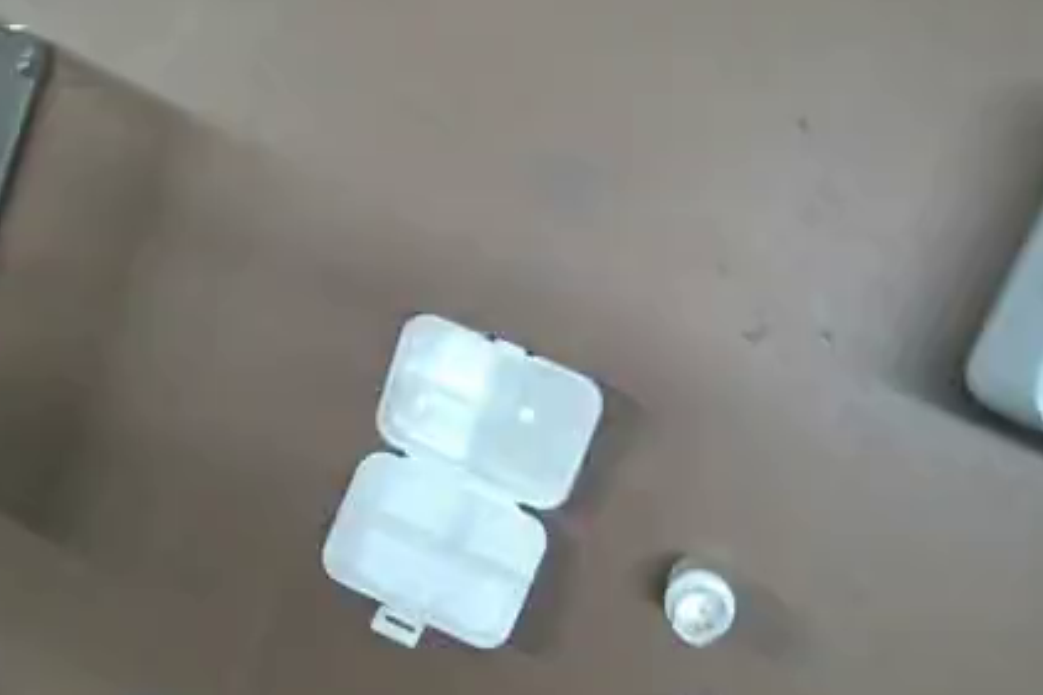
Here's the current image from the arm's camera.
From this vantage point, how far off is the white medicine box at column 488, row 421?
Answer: ~49.6 cm
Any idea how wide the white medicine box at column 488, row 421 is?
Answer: ~9.9 cm
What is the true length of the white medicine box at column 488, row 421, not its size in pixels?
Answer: ~16.5 cm
